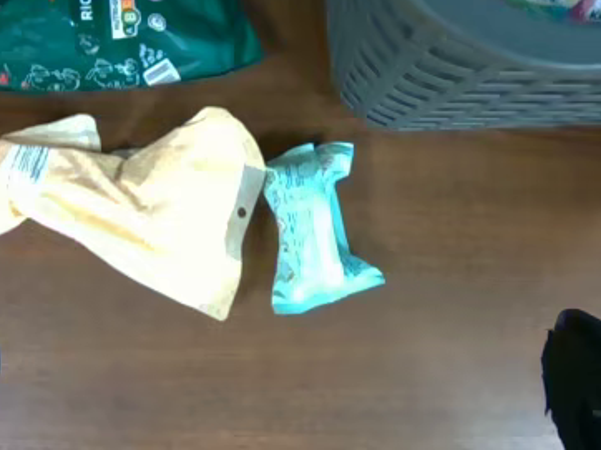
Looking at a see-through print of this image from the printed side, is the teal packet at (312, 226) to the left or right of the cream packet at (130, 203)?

Right.

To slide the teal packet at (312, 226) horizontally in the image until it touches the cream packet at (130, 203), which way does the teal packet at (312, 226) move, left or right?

Left.

